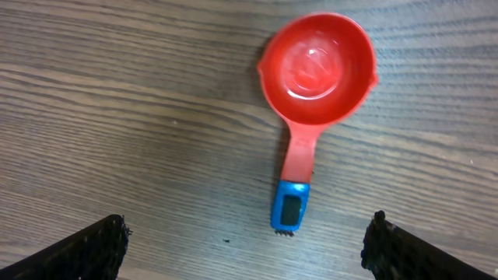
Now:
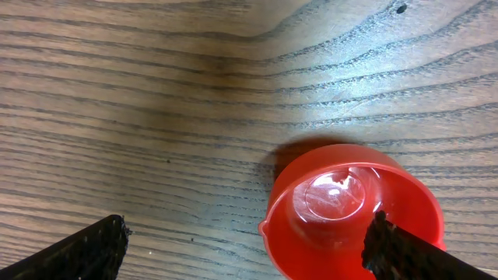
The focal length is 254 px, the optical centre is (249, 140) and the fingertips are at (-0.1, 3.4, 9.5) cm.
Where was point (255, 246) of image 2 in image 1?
[254, 115]
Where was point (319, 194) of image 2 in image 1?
[299, 66]
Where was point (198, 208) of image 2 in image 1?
[213, 84]
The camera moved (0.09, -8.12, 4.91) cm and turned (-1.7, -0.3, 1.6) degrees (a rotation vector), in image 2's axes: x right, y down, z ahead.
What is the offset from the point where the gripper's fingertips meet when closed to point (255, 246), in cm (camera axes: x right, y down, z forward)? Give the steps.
In image 1: (254, 115)
Lens distortion: small
Without the rotation = (254, 115) rotated by (1.7, 0.3, -1.6) degrees = (255, 107)
Disparity in y = 107 - 246 = -139 px
Pixels from centre = 107 - 140 = -33 px
Depth = (focal length × move down - pixels from centre × move ahead) / disparity = (254 × (-8.12) - (-33) × 4.91) / (-139) = (-2062.48 - (-162.03)) / (-139) = -1900.45 / (-139) = 13.7 cm
Right of the camera = (x - centre x) × depth / focal length = (255 - 249) × 13.7 / 254 = 0.3 cm
Down from the camera = (y - centre y) × depth / focal length = (246 - 140) × 13.7 / 254 = 5.7 cm
Offset = (right, down, depth) - fingertips = (0.3, 5.7, 13.7) - (-0.1, 3.4, 9.5) = (0.4, 2.3, 4.2) cm
Between the fingers? no
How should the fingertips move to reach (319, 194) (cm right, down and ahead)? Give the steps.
In image 1: (299, 66)
Lens distortion: small
Without the rotation = (299, 66) rotated by (1.7, 0.3, -1.6) degrees = (299, 56)
Disparity in y = 56 - 194 = -138 px
Pixels from centre = 56 - 140 = -84 px
Depth = (focal length × move down - pixels from centre × move ahead) / disparity = (254 × (-8.12) - (-84) × 4.91) / (-138) = (-2062.48 - (-412.44)) / (-138) = -1650.04 / (-138) = 12.0 cm
Right of the camera = (x - centre x) × depth / focal length = (319 - 249) × 12.0 / 254 = 3.3 cm
Down from the camera = (y - centre y) × depth / focal length = (194 - 140) × 12.0 / 254 = 2.6 cm
Offset = (right, down, depth) - fingertips = (3.3, 2.6, 12.0) - (-0.1, 3.4, 9.5) = (3.4, -0.8, 2.5) cm
Between the fingers? no
